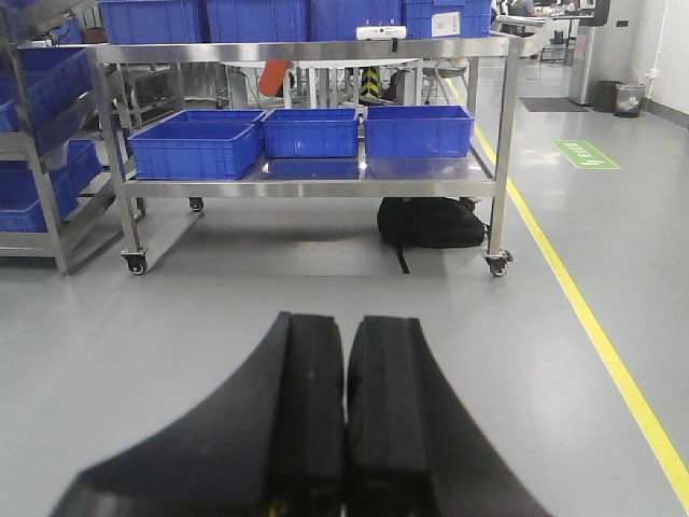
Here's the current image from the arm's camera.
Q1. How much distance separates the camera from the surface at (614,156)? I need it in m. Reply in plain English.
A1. The surface at (614,156) sits about 3.56 m away.

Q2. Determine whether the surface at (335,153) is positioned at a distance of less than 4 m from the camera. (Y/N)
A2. Y

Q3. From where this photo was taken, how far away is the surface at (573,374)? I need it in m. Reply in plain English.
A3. 1.52 m from the camera.

